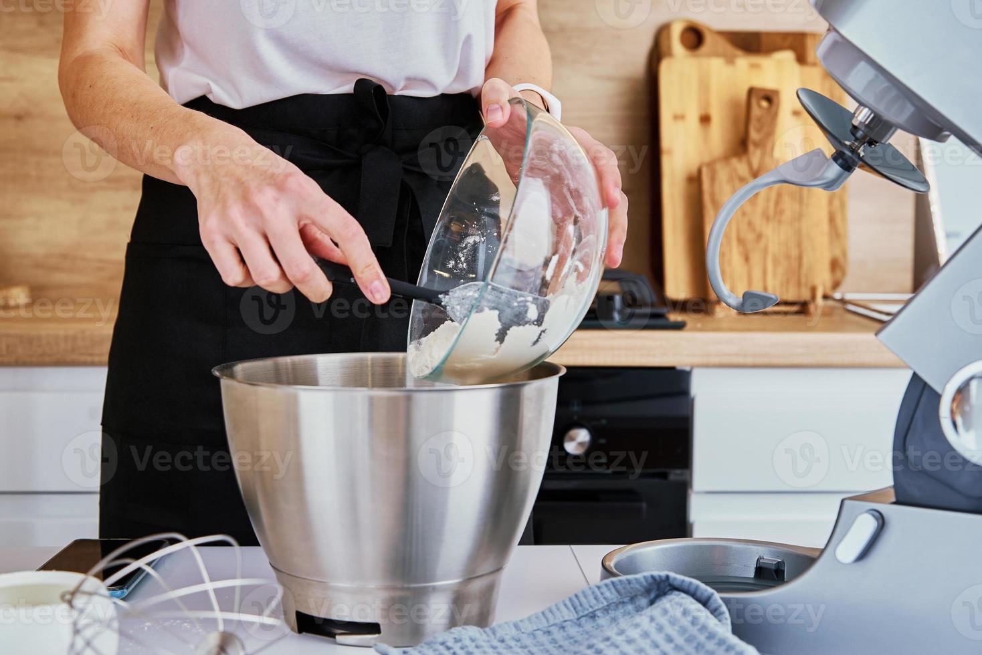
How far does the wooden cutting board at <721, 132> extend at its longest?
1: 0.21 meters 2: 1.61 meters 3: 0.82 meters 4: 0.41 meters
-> 4
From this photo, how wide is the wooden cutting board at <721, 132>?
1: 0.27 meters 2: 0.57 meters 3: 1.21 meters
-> 1
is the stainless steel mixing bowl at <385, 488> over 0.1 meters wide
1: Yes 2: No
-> 1
